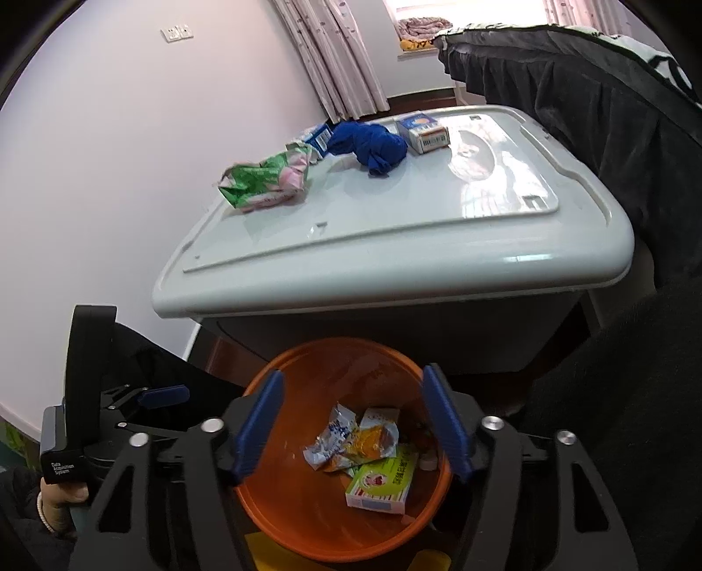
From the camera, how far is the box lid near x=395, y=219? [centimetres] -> 25.3 centimetres
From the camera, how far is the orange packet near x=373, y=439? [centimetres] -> 33.8 centimetres
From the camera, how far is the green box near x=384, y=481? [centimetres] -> 33.0 centimetres
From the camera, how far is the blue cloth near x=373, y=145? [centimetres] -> 31.3 centimetres
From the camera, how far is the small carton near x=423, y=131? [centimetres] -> 31.1 centimetres
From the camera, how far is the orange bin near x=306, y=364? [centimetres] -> 32.3 centimetres
